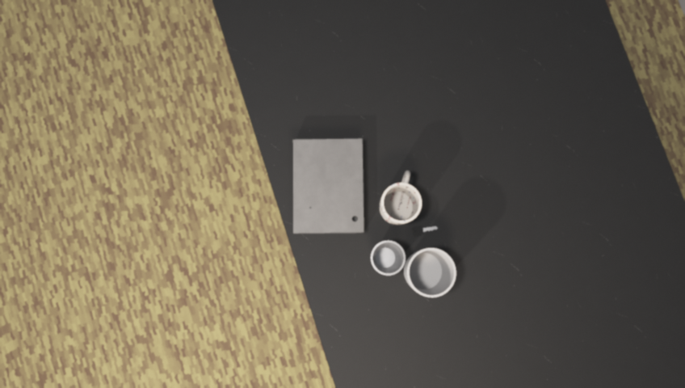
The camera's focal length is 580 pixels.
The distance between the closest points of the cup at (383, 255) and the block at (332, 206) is 41 millimeters.
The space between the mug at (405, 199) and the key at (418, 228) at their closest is 17 millimeters.
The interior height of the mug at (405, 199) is 94 millimeters.
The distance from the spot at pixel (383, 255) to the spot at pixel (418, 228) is 93 millimeters.
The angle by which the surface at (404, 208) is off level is 0 degrees.
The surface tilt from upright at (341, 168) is 90 degrees.
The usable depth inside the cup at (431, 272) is 109 millimeters.
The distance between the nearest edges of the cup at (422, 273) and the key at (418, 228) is 32 millimeters.
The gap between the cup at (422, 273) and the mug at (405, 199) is 60 millimeters.
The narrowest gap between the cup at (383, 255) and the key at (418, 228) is 52 millimeters.
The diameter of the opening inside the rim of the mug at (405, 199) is 70 millimeters.
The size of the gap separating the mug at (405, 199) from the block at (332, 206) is 33 millimeters.
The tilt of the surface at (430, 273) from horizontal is 0 degrees.
